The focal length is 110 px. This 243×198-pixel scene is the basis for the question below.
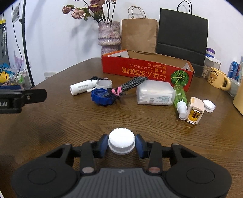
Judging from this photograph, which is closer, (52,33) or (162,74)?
(162,74)

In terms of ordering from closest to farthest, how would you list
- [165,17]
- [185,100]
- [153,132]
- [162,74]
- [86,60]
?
[153,132] < [185,100] < [162,74] < [165,17] < [86,60]

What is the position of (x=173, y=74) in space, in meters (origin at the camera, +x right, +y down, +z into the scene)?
(0.160, -0.112, 0.315)

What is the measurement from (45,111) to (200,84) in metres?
0.570

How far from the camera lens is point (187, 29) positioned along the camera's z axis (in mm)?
372

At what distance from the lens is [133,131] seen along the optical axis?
19.3cm

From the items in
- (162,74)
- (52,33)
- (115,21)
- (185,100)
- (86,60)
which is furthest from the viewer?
(52,33)

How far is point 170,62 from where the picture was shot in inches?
19.24

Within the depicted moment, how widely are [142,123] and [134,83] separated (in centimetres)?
8.7

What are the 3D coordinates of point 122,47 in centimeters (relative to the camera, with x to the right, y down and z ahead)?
(0.3, -37.6, 61.2)

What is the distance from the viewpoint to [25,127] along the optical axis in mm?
185

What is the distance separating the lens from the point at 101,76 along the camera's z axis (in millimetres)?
407

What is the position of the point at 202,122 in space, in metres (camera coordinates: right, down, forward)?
(0.182, 0.029, 0.209)

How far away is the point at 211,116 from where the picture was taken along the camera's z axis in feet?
0.738

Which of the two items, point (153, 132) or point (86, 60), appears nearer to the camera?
point (153, 132)

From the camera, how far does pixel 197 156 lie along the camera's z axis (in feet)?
0.202

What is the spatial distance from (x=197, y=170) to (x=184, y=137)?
14.8 centimetres

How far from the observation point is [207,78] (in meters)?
0.435

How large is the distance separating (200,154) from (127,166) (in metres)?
0.127

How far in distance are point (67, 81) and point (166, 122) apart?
367 mm

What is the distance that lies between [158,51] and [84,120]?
499 millimetres

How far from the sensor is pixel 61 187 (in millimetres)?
38

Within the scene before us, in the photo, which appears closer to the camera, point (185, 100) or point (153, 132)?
point (153, 132)
